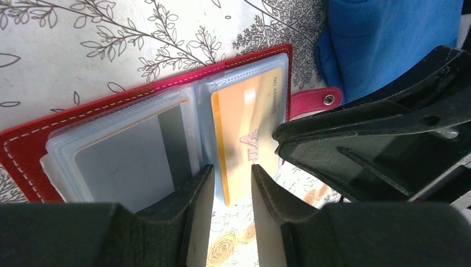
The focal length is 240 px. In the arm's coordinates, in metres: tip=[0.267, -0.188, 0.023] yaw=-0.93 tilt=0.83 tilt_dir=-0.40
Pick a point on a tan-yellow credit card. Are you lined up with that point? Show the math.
Tan-yellow credit card: pixel (250, 128)
Spot straight below the gripper: (231, 165)
Error right in the image ≈ 0.015 m
Error up in the image ≈ 0.020 m
Image right, in the arm's axes = (cos(yaw), sin(yaw)) = (cos(-0.93), sin(-0.93)) = (0.598, -0.802)
Image up, in the arm's axes = (-sin(yaw), cos(yaw)) = (0.802, 0.598)
Move = error right * image right + error up * image up = 0.015 * (0.598, -0.802) + 0.020 * (0.802, 0.598) = (0.025, 0.000) m
Goal = tip + move = (0.267, -0.188) + (0.025, 0.000) = (0.292, -0.188) m
Length of the move = sqrt(0.025^2 + 0.000^2) = 0.025 m
Lined up (within 0.02 m)? 0.025 >= 0.02, so no
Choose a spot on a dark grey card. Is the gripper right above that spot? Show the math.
Dark grey card: pixel (133, 162)
Spot straight below the gripper: (231, 165)
Error right in the image ≈ -0.057 m
Error up in the image ≈ 0.029 m
Image right, in the arm's axes = (cos(yaw), sin(yaw)) = (cos(-0.93), sin(-0.93)) = (0.598, -0.802)
Image up, in the arm's axes = (-sin(yaw), cos(yaw)) = (0.802, 0.598)
Move = error right * image right + error up * image up = -0.057 * (0.598, -0.802) + 0.029 * (0.802, 0.598) = (-0.011, 0.063) m
Goal = tip + move = (0.267, -0.188) + (-0.011, 0.063) = (0.256, -0.125) m
Length of the move = sqrt((-0.011)^2 + 0.063^2) = 0.064 m
Lined up (within 0.02 m)? 0.064 >= 0.02, so no
